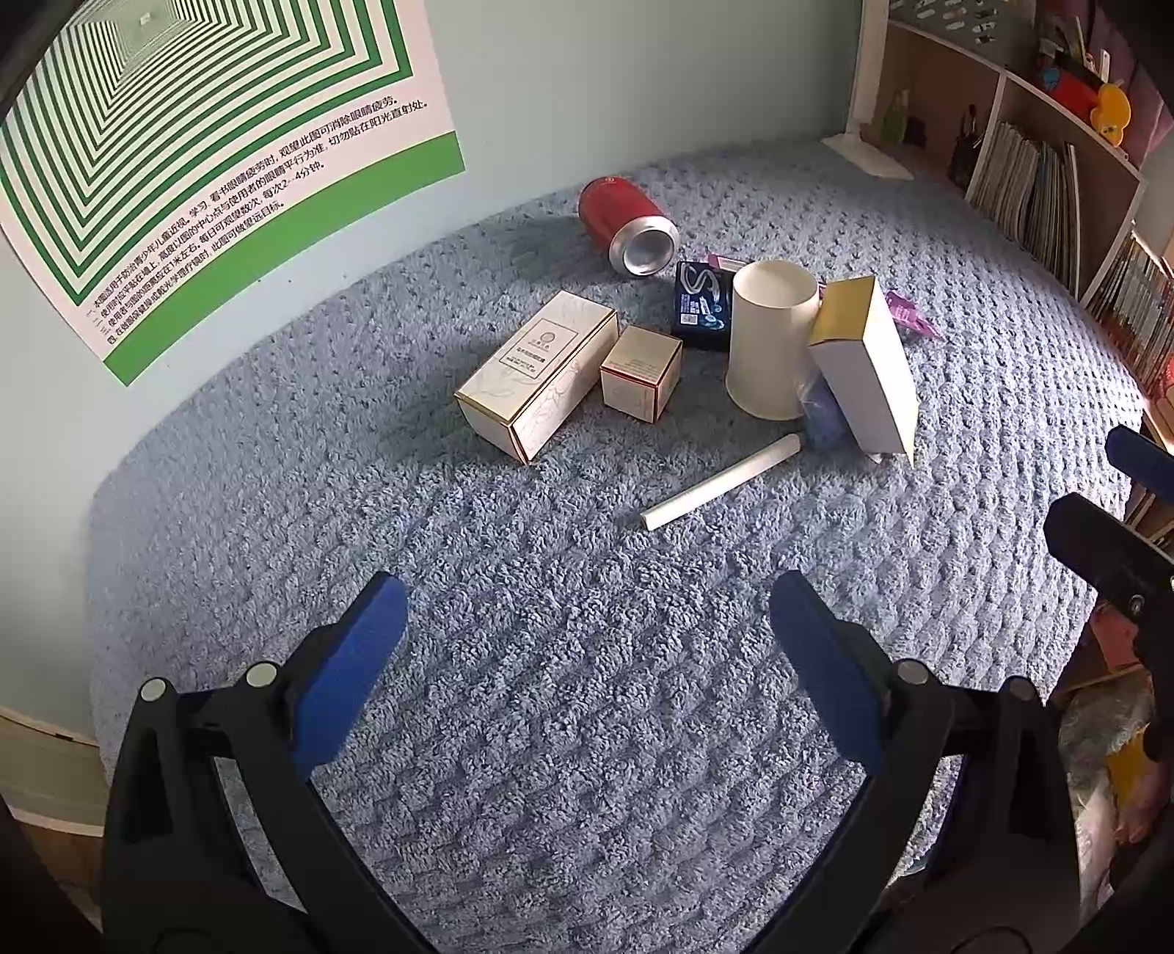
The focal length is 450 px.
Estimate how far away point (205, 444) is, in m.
0.34
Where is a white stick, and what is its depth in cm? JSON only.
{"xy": [711, 488], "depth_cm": 26.6}
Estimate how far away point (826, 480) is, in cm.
26.6
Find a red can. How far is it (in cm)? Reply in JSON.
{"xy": [625, 223], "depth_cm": 33.2}
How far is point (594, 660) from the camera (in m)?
0.23
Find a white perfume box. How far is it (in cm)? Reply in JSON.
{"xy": [536, 379], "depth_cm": 26.9}
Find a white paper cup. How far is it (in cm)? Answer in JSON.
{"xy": [776, 296], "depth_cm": 23.4}
